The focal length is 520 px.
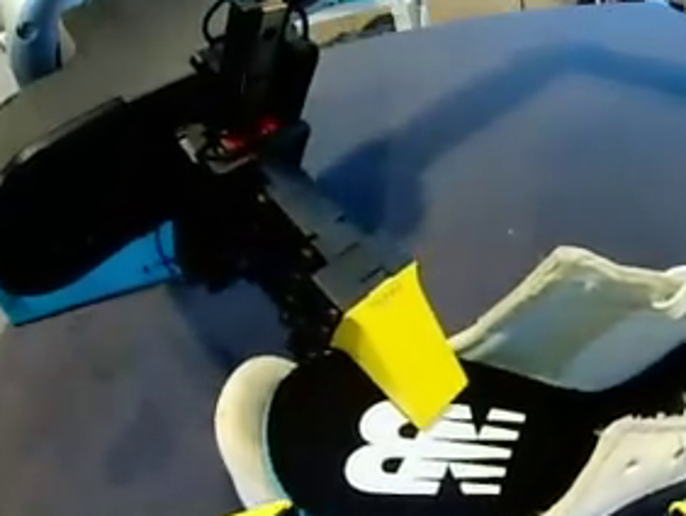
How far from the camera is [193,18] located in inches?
6.19

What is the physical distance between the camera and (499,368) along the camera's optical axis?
16.5cm

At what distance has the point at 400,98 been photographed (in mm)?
610

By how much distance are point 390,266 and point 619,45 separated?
662mm

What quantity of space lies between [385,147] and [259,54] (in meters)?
0.397

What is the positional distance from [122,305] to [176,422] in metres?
0.176

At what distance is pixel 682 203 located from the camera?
312 millimetres

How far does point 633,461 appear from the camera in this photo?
10.2 centimetres

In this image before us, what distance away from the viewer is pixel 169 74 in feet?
0.456

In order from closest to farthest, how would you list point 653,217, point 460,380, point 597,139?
point 460,380
point 653,217
point 597,139

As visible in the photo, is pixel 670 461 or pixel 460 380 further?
pixel 460 380

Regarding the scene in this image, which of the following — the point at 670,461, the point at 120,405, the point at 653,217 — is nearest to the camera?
the point at 670,461

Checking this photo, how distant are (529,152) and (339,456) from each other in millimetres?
362

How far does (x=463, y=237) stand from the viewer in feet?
1.169

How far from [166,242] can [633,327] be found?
36.8cm

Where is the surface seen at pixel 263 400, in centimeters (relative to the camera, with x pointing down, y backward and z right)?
(4.0, -14.6, -2.4)

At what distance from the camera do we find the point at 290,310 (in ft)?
0.479

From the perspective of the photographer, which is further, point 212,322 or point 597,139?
point 597,139

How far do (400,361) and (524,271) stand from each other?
0.207 metres

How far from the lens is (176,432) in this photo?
0.303 metres

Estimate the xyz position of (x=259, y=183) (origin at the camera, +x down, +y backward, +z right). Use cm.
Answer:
(-2.1, -14.4, -2.4)

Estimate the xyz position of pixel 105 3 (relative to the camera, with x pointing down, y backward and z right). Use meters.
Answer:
(-0.089, -0.152, -0.089)
